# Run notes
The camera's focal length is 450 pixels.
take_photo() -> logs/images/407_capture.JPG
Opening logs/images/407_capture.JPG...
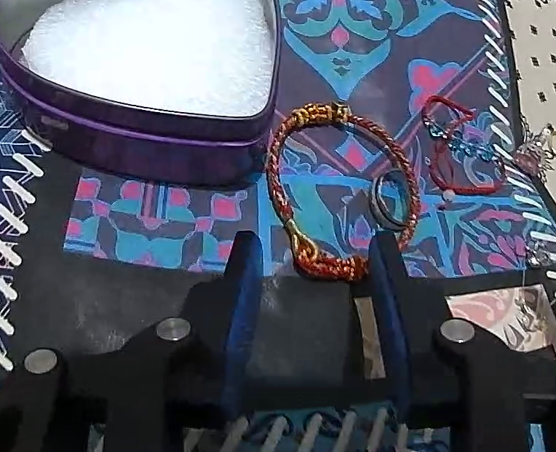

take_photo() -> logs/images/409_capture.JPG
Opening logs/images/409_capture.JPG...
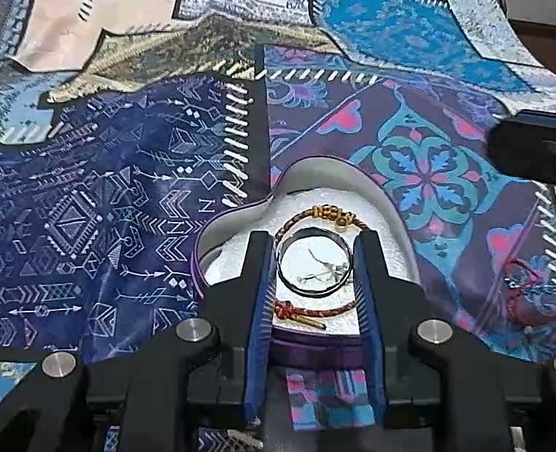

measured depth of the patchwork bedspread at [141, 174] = 23 cm.
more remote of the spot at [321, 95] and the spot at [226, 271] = The spot at [321, 95].
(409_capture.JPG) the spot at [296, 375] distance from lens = 19 cm.
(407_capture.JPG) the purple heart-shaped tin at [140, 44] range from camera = 13 cm.
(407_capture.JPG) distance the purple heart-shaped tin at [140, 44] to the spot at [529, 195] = 17 cm.
